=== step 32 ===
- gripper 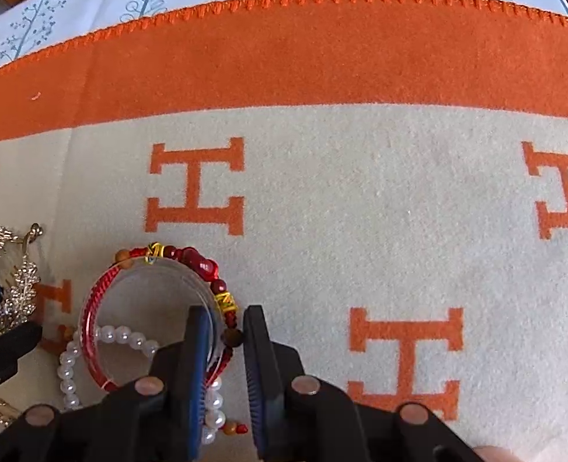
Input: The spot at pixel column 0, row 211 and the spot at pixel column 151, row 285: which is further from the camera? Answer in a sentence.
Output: The spot at pixel column 0, row 211 is more distant.
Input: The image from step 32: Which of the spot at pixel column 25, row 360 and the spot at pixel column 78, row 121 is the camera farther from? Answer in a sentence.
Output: The spot at pixel column 78, row 121 is further away.
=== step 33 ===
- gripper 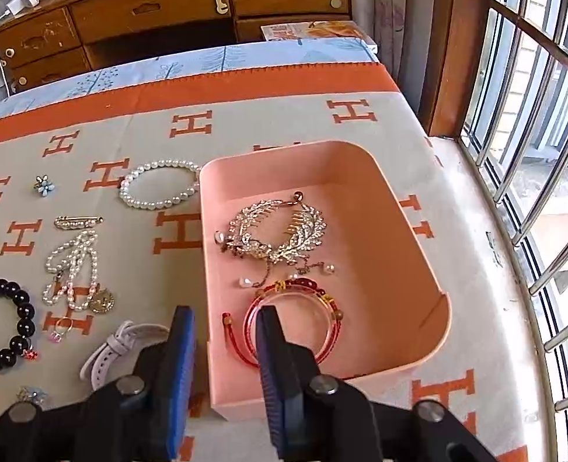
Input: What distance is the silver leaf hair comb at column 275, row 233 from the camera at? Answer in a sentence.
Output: I'd say 26.4 cm.
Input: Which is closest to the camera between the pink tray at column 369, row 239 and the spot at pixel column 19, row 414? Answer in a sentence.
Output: It looks like the spot at pixel column 19, row 414 is nearer.
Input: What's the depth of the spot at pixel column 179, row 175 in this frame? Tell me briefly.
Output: 31.8 cm or so.
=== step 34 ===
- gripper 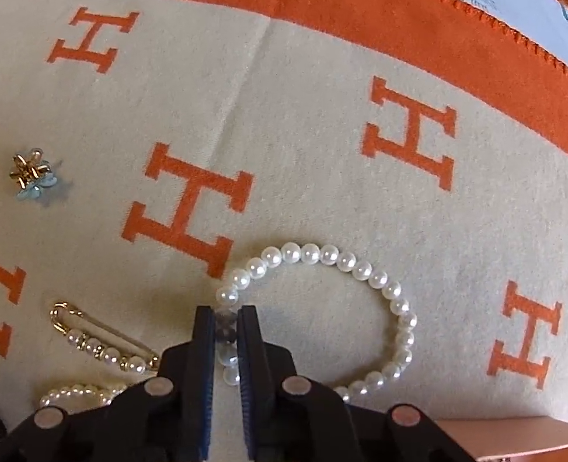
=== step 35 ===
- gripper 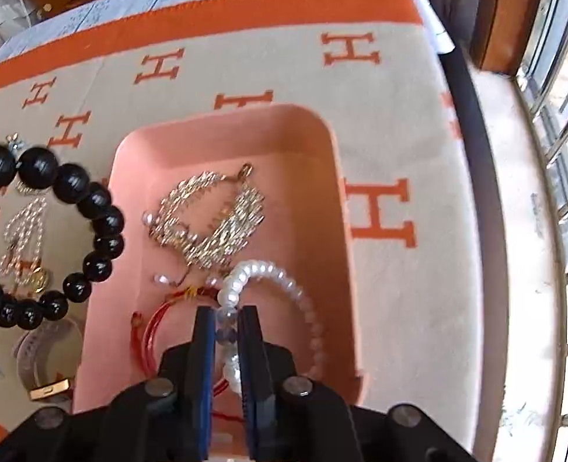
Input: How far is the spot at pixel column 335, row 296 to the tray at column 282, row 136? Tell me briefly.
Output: About 10.0 cm, straight-line.
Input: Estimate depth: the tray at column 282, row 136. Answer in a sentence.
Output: It's 21.3 cm away.
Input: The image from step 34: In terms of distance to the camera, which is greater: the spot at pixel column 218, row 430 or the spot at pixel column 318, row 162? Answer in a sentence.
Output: The spot at pixel column 318, row 162 is further away.
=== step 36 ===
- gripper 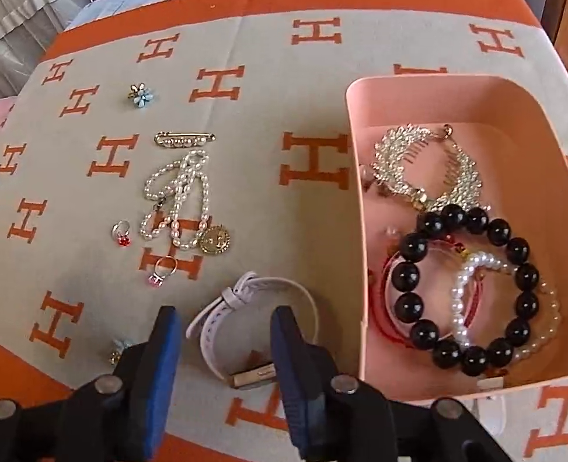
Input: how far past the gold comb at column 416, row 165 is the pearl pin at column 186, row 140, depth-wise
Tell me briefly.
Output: Roughly 5.1 cm farther from the camera.
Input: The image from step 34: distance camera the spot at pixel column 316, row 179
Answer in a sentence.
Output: I'd say 14.6 cm.
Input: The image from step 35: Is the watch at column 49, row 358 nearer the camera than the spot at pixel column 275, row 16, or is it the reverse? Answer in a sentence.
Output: The watch at column 49, row 358 is closest.
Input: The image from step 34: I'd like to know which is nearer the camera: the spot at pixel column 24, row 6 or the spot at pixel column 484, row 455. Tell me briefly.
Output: Going with the spot at pixel column 484, row 455.
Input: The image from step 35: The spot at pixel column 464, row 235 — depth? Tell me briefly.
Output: 19.2 cm or so.
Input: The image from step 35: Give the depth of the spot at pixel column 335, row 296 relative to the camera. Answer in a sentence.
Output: It's roughly 18.3 cm from the lens.
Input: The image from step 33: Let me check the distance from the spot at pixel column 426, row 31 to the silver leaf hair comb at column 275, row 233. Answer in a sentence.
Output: They're about 80.2 cm apart.
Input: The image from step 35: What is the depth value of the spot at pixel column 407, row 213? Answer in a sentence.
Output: It's about 20.2 cm away.
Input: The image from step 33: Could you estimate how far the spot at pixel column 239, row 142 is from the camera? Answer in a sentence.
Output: I'd estimate 34.3 cm.
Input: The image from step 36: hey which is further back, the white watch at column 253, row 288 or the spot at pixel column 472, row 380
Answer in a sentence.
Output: The white watch at column 253, row 288, it's more distant.
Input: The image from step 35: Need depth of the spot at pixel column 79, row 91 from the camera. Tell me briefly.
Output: 30.5 cm or so.
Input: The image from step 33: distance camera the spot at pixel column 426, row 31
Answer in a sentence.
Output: The depth is 75.7 cm.
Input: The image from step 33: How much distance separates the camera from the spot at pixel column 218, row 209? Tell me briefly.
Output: Looks like 27.9 cm.
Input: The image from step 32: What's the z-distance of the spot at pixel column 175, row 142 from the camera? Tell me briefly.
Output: 15.8 cm, roughly.
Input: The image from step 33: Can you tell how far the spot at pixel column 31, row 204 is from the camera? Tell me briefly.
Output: Roughly 30.8 cm from the viewpoint.
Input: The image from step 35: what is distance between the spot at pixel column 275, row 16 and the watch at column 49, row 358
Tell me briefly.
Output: Roughly 35.0 cm.
